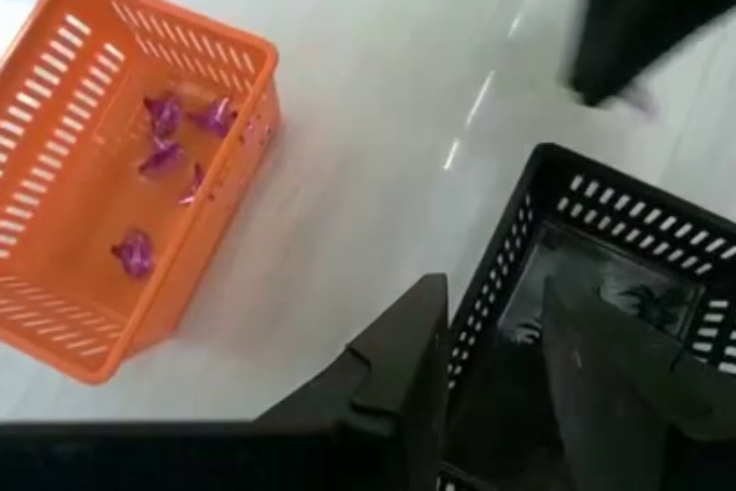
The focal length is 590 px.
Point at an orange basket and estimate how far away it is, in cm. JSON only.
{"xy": [35, 194], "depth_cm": 28.2}
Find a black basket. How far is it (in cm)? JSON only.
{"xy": [588, 226], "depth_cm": 27.3}
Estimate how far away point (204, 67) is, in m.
0.287
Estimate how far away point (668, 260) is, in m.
0.268
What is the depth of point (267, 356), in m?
0.276
